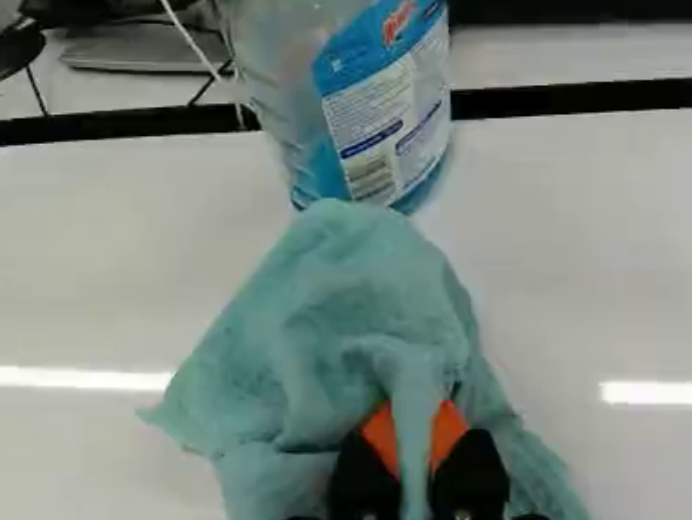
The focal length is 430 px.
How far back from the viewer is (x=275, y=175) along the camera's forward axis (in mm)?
328

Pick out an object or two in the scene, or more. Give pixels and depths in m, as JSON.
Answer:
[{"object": "green towel", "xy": [333, 319], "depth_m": 0.158}, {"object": "blue label", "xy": [369, 93], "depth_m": 0.215}]

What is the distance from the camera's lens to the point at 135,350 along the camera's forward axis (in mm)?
261

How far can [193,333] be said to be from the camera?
0.261m

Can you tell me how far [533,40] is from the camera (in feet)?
1.192

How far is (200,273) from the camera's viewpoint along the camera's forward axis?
287 millimetres

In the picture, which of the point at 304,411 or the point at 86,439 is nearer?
the point at 304,411

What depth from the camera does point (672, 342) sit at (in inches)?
7.77

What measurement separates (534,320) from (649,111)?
0.192 m

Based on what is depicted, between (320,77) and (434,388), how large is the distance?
0.467ft

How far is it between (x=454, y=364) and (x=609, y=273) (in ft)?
0.470

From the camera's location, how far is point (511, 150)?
0.991 feet

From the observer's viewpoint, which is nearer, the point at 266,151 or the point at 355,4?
the point at 355,4

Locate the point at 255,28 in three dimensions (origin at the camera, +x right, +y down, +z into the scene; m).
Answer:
(-0.036, -0.095, 0.212)

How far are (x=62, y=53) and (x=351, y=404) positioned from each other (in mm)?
443

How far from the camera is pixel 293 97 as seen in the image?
217 millimetres

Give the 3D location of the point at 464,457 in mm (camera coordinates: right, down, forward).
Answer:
(33, 56, 114)

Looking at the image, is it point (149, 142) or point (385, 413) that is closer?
point (385, 413)
